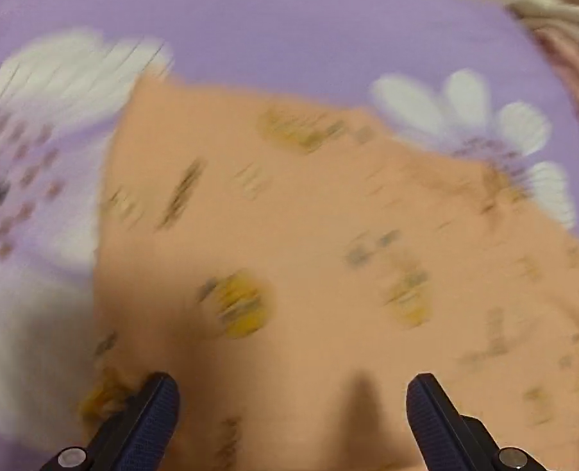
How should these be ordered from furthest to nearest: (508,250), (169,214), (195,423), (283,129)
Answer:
(508,250), (283,129), (169,214), (195,423)

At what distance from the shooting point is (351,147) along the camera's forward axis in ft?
0.700

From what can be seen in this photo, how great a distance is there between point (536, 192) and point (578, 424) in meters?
0.196

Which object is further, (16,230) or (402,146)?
(402,146)

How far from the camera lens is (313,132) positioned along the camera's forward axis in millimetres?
206

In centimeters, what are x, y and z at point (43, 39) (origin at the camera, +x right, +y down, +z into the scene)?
(-14.3, -11.9, 17.9)

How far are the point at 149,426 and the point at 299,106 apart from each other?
0.177 m

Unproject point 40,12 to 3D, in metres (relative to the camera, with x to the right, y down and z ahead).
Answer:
(-0.156, -0.146, 0.185)

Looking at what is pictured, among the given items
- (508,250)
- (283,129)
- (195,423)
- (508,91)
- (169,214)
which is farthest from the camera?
(508,91)

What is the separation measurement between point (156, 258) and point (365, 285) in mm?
91

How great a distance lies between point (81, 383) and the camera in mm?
114

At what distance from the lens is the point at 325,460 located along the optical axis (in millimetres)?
125

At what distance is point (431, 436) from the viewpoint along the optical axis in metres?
0.091

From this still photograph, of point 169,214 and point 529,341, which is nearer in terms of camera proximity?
point 169,214

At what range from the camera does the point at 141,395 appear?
0.095 m

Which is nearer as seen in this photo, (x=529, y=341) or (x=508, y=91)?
(x=529, y=341)

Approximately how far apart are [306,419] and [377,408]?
0.105 ft

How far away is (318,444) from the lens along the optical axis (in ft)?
0.418

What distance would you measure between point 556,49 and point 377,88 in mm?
335

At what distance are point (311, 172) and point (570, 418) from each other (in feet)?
0.727

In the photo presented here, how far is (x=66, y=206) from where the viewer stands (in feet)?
0.466

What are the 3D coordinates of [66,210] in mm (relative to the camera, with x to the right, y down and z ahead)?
(-90, -12, 141)

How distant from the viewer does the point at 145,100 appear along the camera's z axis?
176 millimetres
